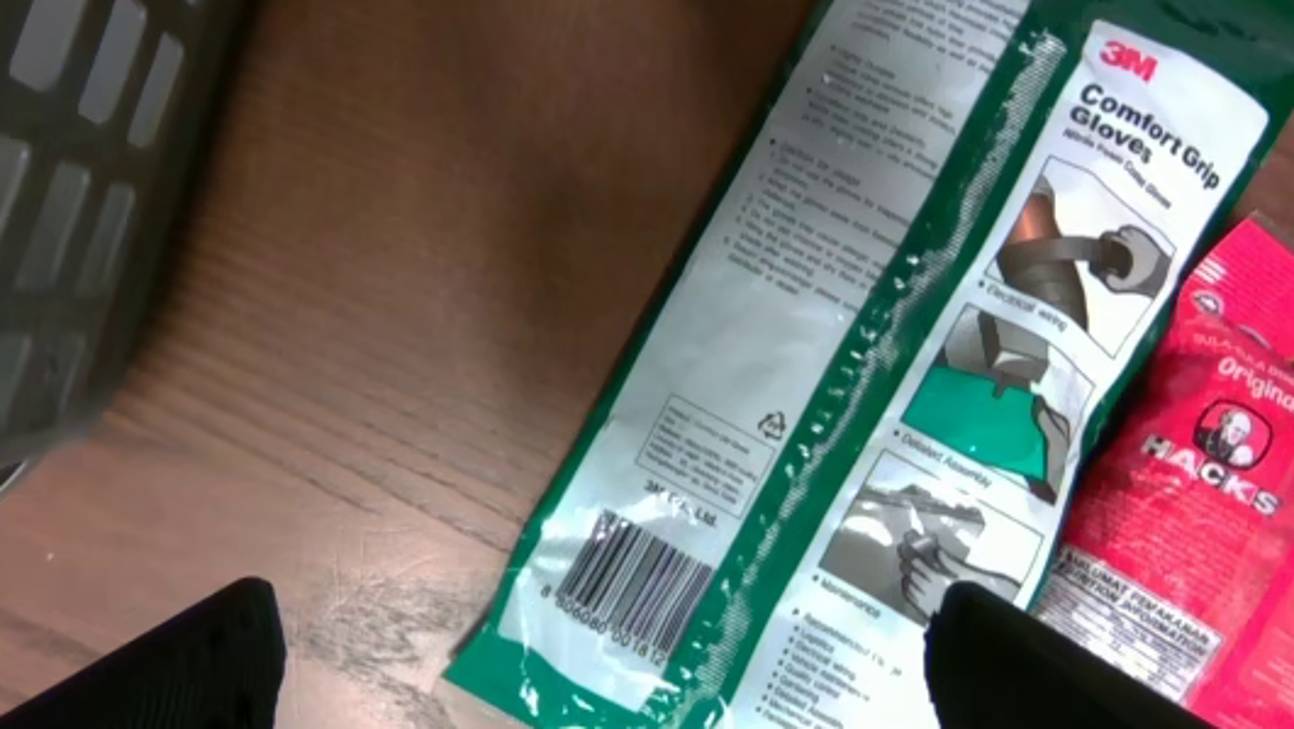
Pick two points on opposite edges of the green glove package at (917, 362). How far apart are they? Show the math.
Actual span ≈ 12.9 cm
Edges: (690, 237), (1085, 455)
Span in pixels = sqrt((1085 - 690)^2 + (455 - 237)^2) = 451 px
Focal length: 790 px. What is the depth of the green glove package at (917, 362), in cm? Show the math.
Distance = focal length * actual span / span in pixels = 790 * 12.9 / 451 = 22.6 cm
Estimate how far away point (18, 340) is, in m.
0.165
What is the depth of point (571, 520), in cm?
22.8
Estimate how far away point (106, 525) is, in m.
0.233
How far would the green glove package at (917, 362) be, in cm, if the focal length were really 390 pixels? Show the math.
Distance = focal length * actual span / span in pixels = 390 * 12.9 / 451 = 11.2 cm
